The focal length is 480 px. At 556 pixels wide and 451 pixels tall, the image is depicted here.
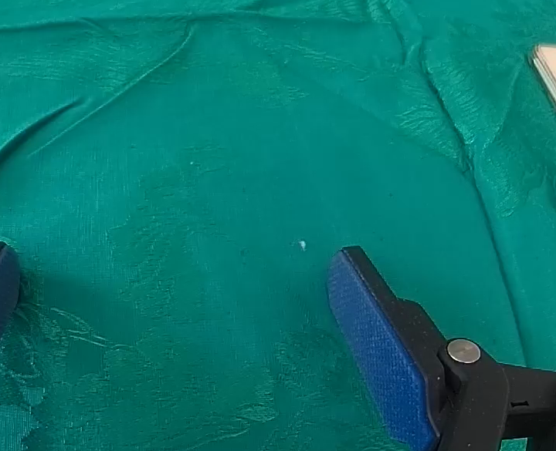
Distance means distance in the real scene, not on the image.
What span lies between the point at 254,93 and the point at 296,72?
0.062 feet

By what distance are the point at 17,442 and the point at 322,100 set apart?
136 millimetres

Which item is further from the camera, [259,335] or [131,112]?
[131,112]

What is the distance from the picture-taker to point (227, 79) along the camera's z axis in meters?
0.15

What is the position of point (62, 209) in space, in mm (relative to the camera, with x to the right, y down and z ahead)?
(-59, -3, 122)

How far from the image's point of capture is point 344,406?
0.11 m

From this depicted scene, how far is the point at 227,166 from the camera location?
0.14 m

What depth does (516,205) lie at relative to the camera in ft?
0.50

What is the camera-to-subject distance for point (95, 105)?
138mm

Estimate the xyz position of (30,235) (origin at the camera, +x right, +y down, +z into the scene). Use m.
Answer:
(-0.066, 0.005, 0.116)

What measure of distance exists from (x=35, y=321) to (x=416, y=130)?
131 mm

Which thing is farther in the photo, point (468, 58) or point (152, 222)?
point (468, 58)

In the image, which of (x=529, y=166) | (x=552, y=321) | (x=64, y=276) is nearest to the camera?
(x=64, y=276)

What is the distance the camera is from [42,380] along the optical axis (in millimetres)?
102

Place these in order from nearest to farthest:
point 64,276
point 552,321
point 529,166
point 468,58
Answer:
point 64,276
point 552,321
point 529,166
point 468,58

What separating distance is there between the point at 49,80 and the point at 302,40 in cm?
9.3

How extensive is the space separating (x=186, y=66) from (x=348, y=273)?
0.295 ft

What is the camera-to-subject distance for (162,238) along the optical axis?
124 millimetres

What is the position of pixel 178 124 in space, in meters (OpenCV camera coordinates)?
(-0.030, -0.031, 0.141)

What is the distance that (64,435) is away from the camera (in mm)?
97

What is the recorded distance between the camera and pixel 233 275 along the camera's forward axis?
0.12 meters

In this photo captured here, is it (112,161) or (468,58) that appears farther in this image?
(468,58)

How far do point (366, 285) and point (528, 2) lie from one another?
211mm
